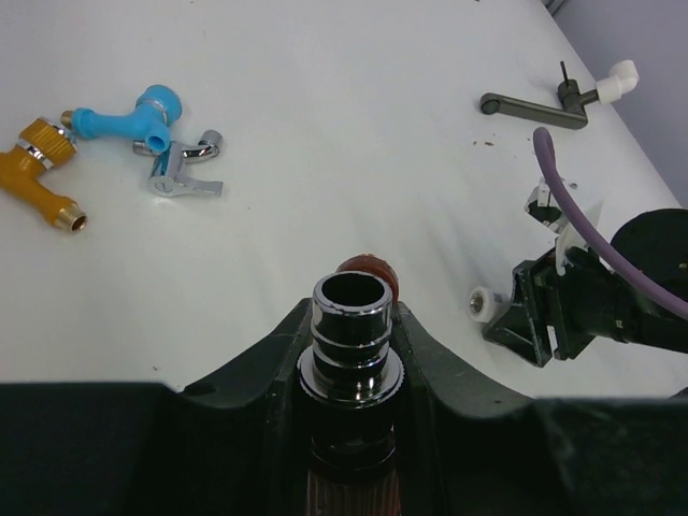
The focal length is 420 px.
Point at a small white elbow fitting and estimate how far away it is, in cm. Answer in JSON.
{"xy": [621, 81], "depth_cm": 63.2}
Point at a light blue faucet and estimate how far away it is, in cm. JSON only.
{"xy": [156, 112], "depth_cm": 39.3}
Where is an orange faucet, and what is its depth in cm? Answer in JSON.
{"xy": [46, 145], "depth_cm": 35.6}
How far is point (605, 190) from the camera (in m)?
0.638
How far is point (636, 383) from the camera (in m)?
0.501
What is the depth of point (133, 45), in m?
0.464
